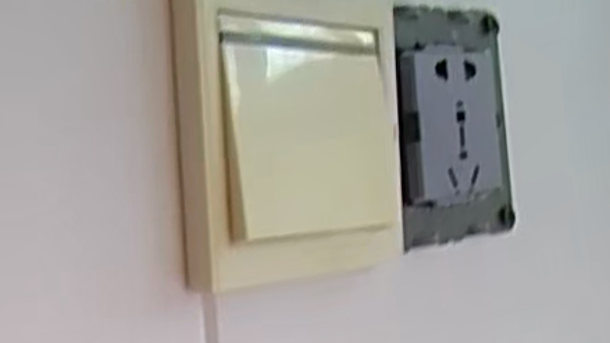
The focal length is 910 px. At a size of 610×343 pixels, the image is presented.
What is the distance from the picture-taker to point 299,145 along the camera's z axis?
265mm

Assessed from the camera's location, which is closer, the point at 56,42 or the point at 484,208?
the point at 56,42

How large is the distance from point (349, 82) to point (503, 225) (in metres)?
0.11

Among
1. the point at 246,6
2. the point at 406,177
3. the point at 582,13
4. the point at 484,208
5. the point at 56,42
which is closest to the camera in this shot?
the point at 246,6

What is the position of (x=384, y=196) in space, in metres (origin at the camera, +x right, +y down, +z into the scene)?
(0.025, 0.008, 0.288)

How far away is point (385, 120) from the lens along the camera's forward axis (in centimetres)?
29.8

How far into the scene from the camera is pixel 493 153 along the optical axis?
1.134ft

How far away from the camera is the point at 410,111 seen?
1.031 feet

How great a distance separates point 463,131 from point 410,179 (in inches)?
1.25

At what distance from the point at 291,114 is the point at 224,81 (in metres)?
0.03

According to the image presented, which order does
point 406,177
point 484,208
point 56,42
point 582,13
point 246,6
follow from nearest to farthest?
1. point 246,6
2. point 56,42
3. point 406,177
4. point 484,208
5. point 582,13

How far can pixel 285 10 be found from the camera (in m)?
0.26

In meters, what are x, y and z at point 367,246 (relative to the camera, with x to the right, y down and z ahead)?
(0.019, 0.024, 0.287)

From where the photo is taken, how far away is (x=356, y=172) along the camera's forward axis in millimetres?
280

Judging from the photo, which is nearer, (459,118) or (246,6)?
(246,6)

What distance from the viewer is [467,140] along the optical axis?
0.33 metres

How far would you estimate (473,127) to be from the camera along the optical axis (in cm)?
33.5

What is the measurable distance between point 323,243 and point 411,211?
0.201 feet

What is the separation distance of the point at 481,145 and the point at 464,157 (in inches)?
0.47

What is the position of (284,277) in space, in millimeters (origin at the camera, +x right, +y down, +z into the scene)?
(-6, 30, 258)

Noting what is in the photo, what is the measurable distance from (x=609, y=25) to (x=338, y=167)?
0.906ft

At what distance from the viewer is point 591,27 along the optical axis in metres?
0.48

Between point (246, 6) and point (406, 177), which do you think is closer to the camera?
point (246, 6)
